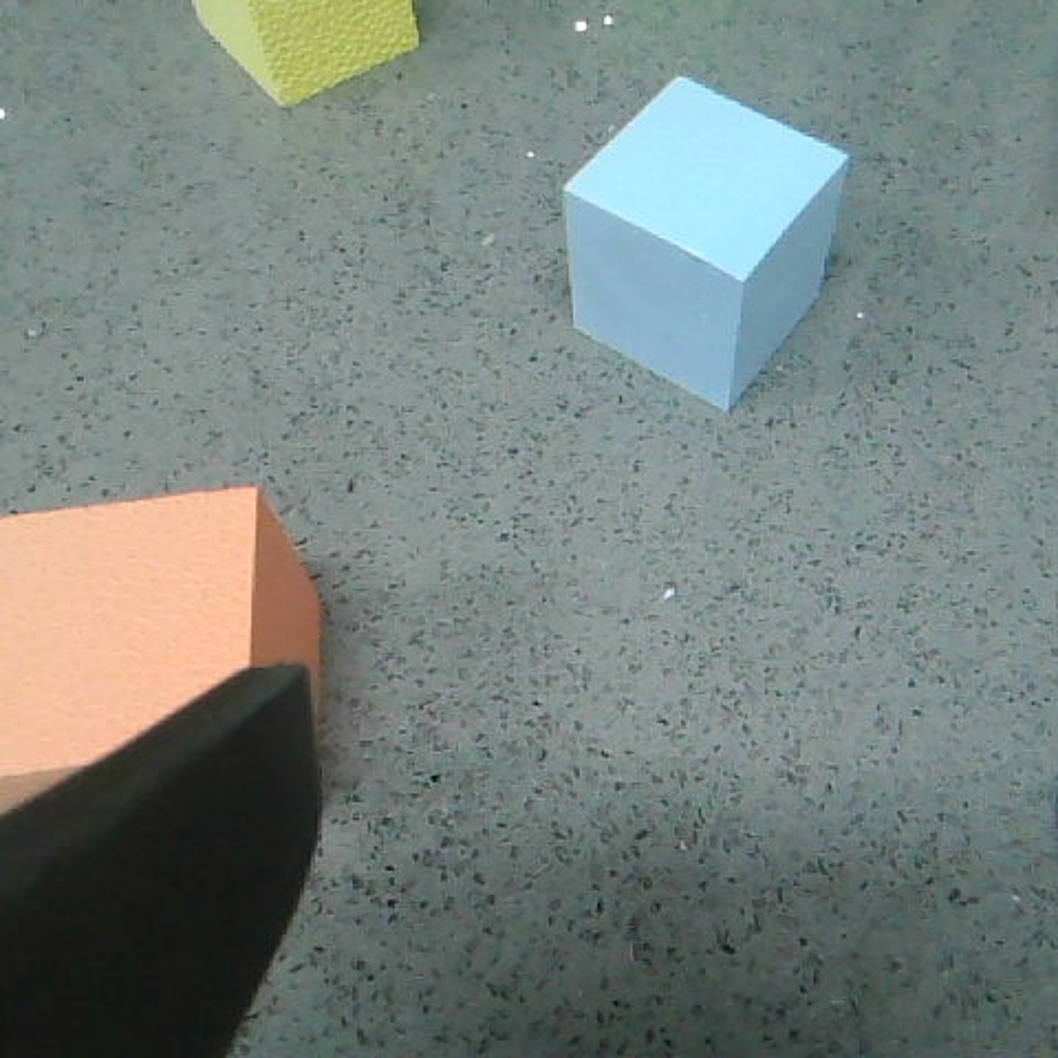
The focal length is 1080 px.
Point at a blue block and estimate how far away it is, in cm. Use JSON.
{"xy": [699, 219], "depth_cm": 29.7}
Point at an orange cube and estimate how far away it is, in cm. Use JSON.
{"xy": [122, 607], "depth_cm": 22.8}
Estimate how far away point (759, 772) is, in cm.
27.7
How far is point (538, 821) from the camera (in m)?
0.269
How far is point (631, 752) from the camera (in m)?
0.278
